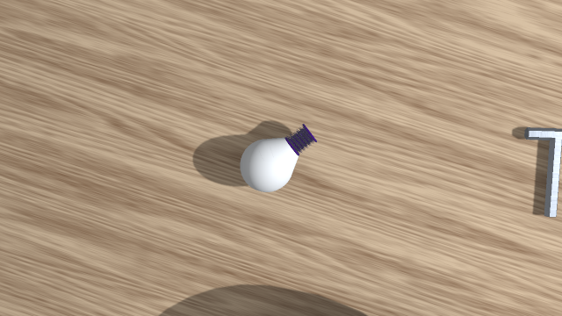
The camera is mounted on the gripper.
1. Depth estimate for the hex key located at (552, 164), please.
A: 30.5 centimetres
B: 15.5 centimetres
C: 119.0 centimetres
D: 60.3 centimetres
A
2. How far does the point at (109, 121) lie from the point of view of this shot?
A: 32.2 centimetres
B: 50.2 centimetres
A
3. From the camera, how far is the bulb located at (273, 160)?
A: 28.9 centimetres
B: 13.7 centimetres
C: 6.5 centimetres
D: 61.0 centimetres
A
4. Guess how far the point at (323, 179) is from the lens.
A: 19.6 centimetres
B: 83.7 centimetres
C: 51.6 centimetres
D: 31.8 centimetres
D
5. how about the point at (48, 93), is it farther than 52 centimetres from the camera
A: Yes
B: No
B
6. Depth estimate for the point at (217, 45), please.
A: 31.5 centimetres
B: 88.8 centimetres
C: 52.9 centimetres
A
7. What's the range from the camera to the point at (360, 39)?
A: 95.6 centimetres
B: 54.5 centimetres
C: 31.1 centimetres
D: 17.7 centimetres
C
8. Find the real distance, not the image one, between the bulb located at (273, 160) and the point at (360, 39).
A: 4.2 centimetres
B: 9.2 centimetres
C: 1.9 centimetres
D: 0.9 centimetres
B
